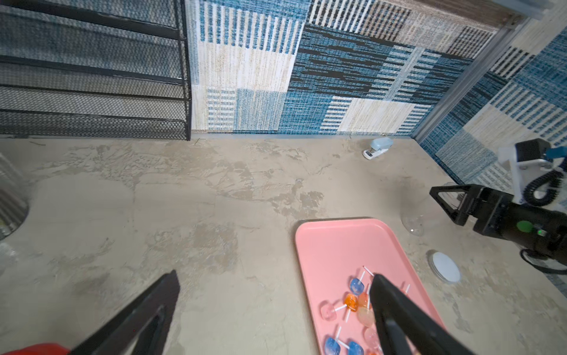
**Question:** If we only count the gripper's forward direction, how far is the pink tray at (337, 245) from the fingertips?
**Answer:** 213 mm.

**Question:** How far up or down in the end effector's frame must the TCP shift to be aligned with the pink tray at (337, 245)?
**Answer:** It's 198 mm down.

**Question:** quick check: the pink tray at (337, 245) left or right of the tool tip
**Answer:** I'm going with right.

